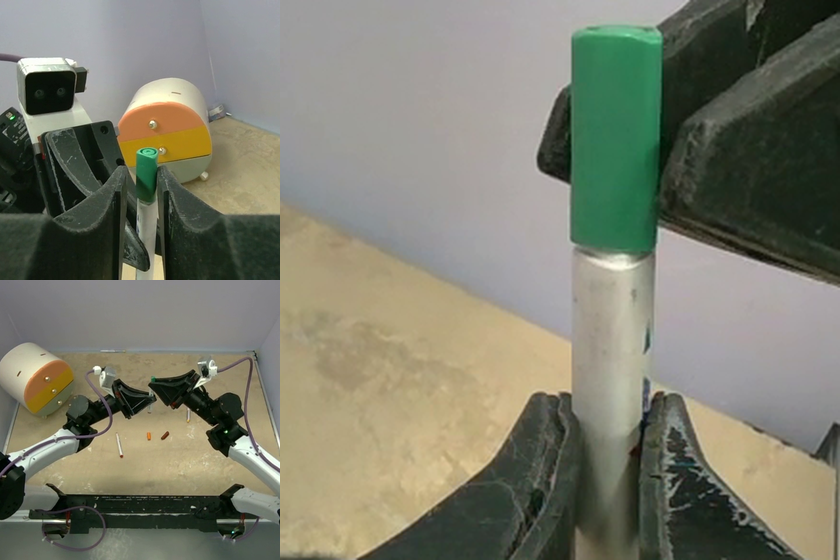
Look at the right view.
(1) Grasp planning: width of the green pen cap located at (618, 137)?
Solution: About 12 millimeters.
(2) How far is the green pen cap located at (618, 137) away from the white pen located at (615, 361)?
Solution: About 33 millimeters.
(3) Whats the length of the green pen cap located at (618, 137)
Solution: About 31 millimeters.
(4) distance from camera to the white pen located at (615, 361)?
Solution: About 124 millimeters.
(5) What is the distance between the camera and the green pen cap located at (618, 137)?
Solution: About 114 millimeters.
